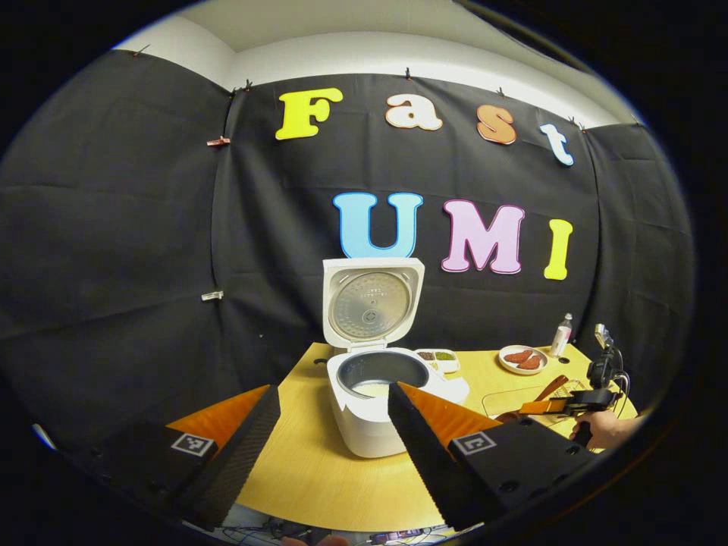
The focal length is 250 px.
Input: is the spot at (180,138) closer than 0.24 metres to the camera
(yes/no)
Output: no
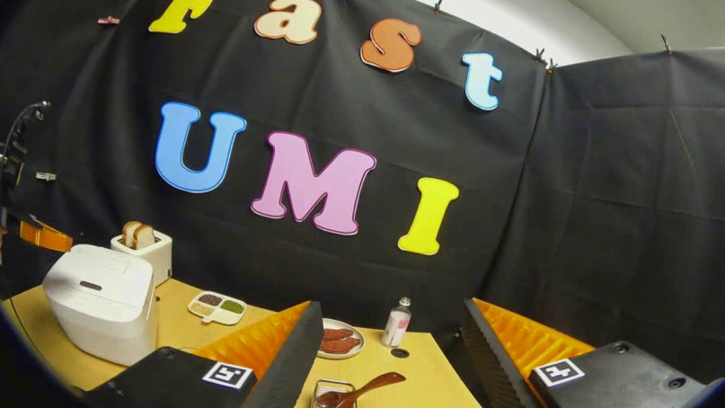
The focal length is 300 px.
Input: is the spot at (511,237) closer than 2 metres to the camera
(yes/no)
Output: yes
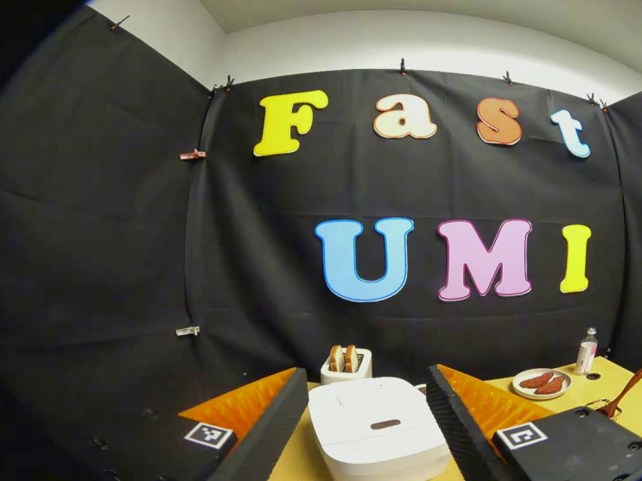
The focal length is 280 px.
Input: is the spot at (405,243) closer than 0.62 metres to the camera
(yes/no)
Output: no
